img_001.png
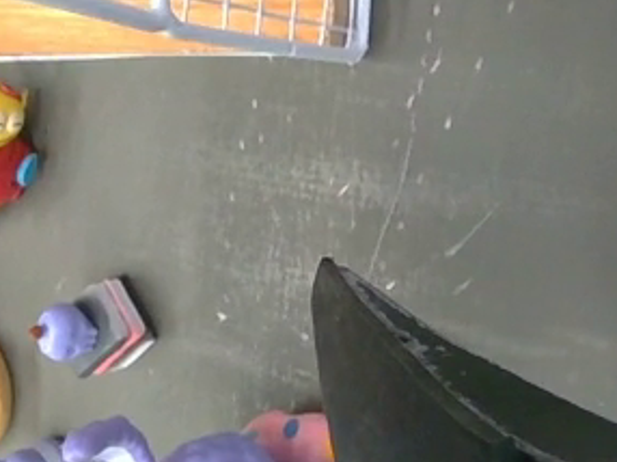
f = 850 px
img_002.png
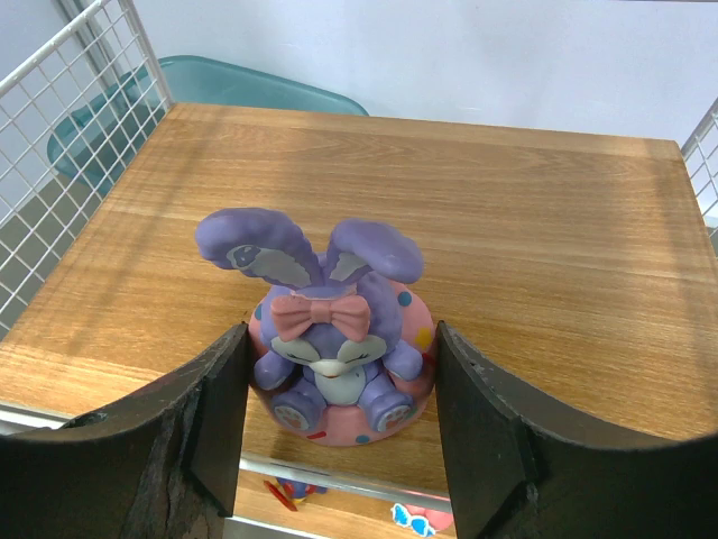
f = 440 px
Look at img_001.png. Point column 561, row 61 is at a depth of 7.9 inches.
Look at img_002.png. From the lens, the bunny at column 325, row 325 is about 4.5 inches away.
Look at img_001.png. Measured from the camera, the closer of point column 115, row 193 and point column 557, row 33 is point column 557, row 33.
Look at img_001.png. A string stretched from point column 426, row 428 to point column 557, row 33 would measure 5.1 inches.
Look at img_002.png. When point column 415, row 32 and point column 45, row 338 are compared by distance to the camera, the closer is point column 45, row 338.
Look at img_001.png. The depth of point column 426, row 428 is 3.8 inches.
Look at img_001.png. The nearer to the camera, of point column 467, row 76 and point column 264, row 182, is point column 467, row 76.
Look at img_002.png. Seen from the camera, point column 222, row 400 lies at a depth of 3.3 inches.
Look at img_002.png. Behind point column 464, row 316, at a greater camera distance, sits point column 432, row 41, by 13.0 inches.
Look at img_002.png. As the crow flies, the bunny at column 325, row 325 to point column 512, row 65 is 19.5 inches.
